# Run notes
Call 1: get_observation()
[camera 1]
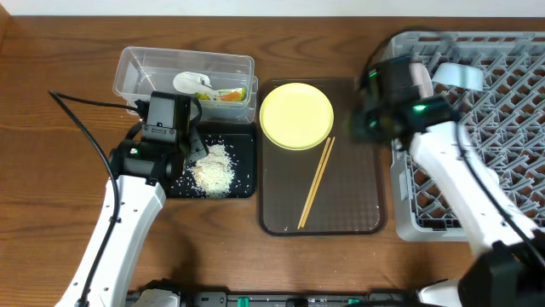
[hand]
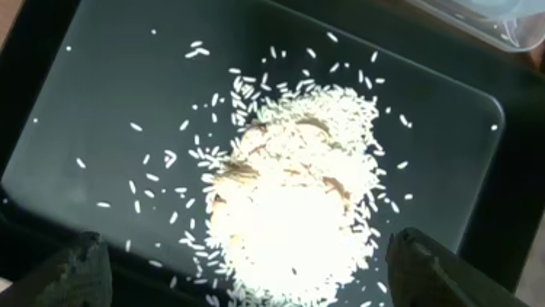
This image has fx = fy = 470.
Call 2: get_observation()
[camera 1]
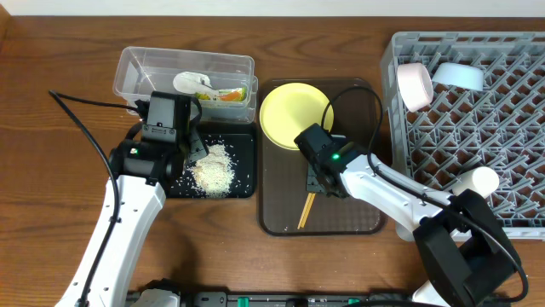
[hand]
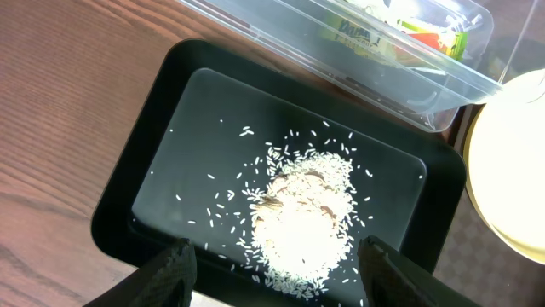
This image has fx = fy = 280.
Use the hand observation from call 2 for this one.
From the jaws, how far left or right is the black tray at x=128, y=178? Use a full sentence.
The side offset from the fingertips to the black tray at x=128, y=178 works out to 0.13 m to the left.
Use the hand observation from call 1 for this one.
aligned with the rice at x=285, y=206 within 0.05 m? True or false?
false
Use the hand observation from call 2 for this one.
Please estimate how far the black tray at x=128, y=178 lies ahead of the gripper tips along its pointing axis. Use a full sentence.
Moving straight along its axis, the tool tip reaches the level of the black tray at x=128, y=178 after 0.14 m.
